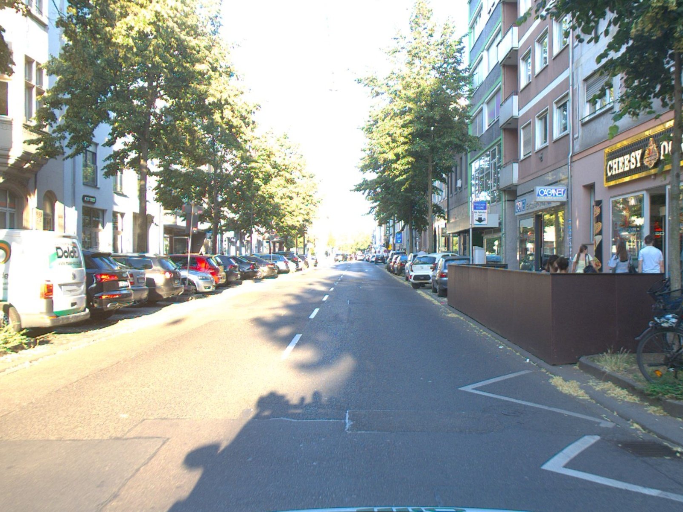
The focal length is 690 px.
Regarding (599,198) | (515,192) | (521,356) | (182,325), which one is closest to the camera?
(521,356)

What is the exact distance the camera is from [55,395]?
25.5 ft

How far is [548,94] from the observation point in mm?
25304

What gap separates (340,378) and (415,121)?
1034 inches

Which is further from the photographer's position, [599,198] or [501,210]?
[501,210]

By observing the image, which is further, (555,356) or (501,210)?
(501,210)

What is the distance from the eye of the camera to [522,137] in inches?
1161

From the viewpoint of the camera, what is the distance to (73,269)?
1307cm

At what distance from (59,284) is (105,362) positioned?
3.25 m

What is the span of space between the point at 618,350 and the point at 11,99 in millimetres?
21904

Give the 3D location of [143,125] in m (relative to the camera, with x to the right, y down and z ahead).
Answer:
(-7.00, -4.42, 24.76)

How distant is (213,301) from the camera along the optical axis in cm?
2277

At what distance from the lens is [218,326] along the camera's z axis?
47.0ft

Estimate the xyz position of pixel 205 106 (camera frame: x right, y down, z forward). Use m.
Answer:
(-4.53, -4.74, 23.15)

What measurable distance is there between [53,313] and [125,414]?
6.57m

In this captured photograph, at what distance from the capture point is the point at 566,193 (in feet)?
74.0

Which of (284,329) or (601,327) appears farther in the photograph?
(284,329)

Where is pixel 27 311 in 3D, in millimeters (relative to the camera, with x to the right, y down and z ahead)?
(-5309, 901, 11943)

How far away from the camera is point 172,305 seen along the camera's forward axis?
2070cm

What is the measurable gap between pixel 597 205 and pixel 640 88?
38.9 feet

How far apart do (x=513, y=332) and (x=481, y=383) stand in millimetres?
4401

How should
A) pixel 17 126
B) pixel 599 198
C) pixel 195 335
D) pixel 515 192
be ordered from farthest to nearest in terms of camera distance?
pixel 515 192 > pixel 17 126 > pixel 599 198 > pixel 195 335

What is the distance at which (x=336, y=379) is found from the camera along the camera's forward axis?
8.20m
